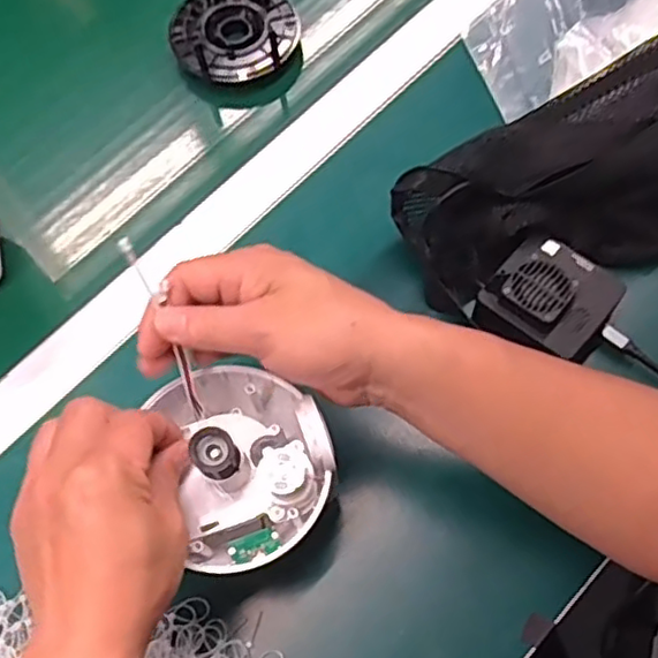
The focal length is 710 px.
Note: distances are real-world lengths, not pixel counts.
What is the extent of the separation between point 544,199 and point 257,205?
0.21 m

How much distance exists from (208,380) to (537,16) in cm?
38.9

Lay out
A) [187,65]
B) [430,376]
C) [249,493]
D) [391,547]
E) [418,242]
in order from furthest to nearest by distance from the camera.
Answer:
[187,65], [418,242], [391,547], [249,493], [430,376]

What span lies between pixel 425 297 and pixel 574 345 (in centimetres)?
11.1

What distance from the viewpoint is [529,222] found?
1.601 ft

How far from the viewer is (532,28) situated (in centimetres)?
58.7

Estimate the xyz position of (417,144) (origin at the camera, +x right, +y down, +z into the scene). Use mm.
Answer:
(69, -134, 573)

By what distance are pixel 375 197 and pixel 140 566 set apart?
1.065 feet

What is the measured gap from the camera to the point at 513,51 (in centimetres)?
58.5

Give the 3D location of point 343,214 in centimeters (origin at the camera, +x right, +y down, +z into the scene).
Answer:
(1.2, -7.8, 53.9)

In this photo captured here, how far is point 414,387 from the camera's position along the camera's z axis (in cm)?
35.7

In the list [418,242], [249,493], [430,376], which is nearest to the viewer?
[430,376]

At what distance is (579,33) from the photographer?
565mm

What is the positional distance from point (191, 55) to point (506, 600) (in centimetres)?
47.8

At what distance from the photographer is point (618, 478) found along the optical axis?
0.36 meters

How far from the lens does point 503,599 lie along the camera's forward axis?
1.374 ft

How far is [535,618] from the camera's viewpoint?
0.41 metres

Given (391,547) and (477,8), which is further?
(477,8)

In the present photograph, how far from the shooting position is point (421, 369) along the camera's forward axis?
349 mm

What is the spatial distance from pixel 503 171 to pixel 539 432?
20.4 centimetres

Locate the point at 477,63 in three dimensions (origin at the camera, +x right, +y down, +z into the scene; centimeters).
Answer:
(11.7, -20.0, 59.9)

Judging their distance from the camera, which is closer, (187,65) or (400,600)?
(400,600)

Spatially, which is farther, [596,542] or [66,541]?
[596,542]
